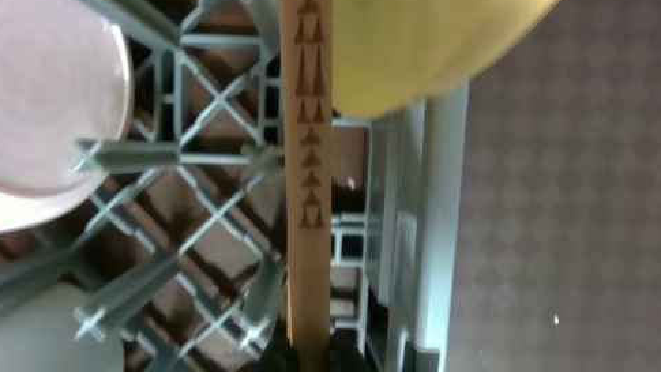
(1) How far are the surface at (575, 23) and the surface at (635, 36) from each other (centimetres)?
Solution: 3.0 centimetres
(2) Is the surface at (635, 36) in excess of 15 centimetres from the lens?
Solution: yep
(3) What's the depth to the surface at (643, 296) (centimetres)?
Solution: 23.6 centimetres
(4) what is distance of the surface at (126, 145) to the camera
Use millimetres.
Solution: 148 millimetres
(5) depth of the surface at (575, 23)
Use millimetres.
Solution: 224 millimetres
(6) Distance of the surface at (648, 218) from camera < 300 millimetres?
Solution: yep
